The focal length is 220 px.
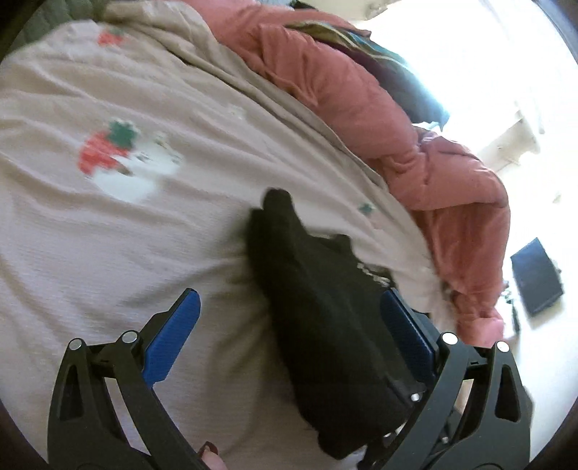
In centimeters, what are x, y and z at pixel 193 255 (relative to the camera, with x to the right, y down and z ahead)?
(-7.0, 1.8, 15.3)

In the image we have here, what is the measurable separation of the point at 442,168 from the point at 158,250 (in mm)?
649

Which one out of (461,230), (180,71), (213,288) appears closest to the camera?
(213,288)

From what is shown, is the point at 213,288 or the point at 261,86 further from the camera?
the point at 261,86

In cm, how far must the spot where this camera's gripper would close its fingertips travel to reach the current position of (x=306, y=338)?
4.6

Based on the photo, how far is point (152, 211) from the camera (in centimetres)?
14.4

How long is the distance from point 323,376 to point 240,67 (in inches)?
18.06

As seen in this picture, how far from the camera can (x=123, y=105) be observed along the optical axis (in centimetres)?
14.8

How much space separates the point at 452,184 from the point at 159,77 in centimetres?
67.3

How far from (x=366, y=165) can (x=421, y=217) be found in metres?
0.314

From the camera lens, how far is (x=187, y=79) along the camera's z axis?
0.800 ft

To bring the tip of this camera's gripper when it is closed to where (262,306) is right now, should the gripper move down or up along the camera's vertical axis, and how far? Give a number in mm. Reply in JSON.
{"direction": "down", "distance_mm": 27}

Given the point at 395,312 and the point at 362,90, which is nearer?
the point at 395,312

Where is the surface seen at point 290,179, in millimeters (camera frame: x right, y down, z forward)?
(2, -67, 284)

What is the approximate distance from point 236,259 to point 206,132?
147 mm

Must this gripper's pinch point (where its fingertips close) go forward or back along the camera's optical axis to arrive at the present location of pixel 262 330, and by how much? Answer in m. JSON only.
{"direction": "forward", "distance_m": 0.033}

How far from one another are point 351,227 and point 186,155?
258mm

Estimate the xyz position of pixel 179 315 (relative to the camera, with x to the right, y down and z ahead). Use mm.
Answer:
(-49, 38, 87)

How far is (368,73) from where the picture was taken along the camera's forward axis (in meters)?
0.407

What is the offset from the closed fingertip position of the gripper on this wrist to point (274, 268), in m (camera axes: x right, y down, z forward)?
(-0.011, -0.006, 0.043)

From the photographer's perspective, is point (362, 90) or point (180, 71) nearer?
point (180, 71)

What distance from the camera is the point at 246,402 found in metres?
0.118

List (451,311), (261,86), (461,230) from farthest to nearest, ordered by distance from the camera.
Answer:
(451,311), (461,230), (261,86)

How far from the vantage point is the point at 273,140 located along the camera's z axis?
1.072 feet

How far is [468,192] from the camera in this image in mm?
458

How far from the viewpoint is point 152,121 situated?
169 millimetres

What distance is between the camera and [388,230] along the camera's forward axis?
48.5 cm
